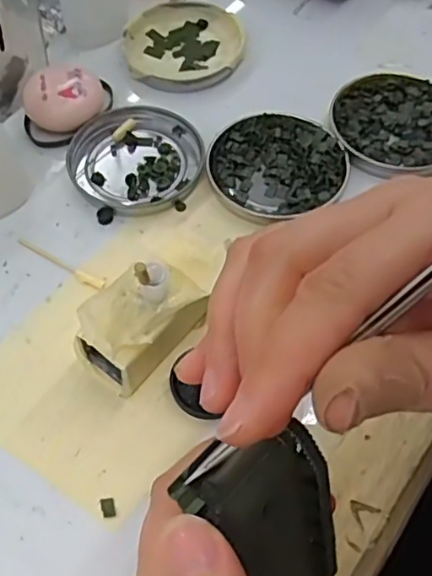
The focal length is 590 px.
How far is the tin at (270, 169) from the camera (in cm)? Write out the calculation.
Edge pixels: (206, 168), (350, 168)
Physical size: about 8.4 cm
Size in pixels = 350 - 206 = 144 px
Distance from the camera = focal length * physical size / size in pixels = 590 * 8.4 / 144 = 34.4 cm
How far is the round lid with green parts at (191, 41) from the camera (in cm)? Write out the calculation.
Edge pixels: (123, 46), (244, 46)
Physical size: about 8.2 cm
Size in pixels = 244 - 123 = 121 px
Distance from the camera = focal length * physical size / size in pixels = 590 * 8.2 / 121 = 40.0 cm
